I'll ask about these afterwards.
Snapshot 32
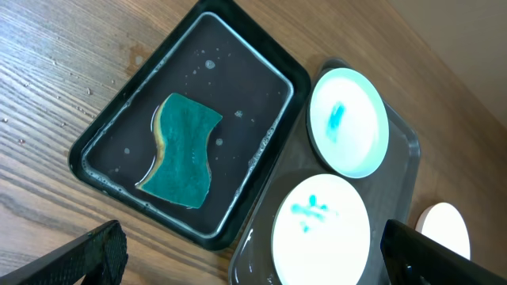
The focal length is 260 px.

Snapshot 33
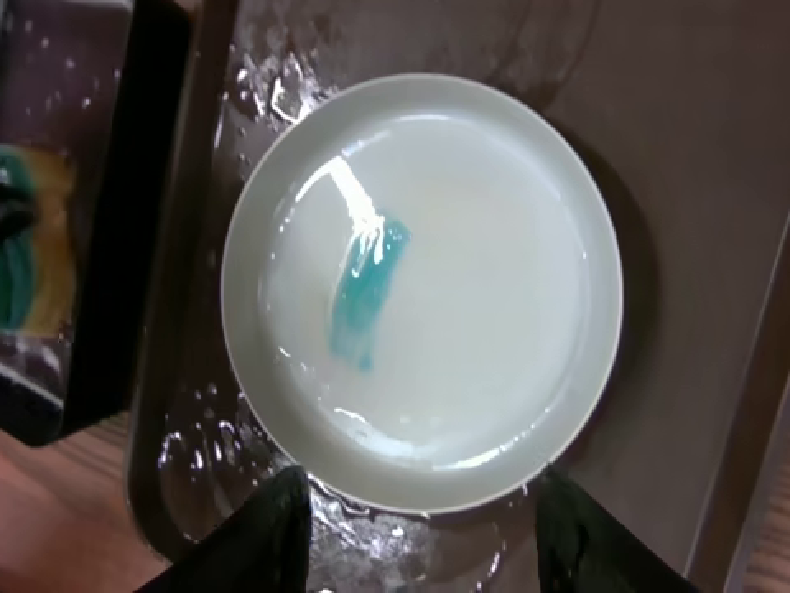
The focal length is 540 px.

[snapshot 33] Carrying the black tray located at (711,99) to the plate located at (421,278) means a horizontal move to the left in the frame.
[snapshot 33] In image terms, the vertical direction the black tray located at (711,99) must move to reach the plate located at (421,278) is down.
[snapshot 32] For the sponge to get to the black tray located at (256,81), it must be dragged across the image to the right.
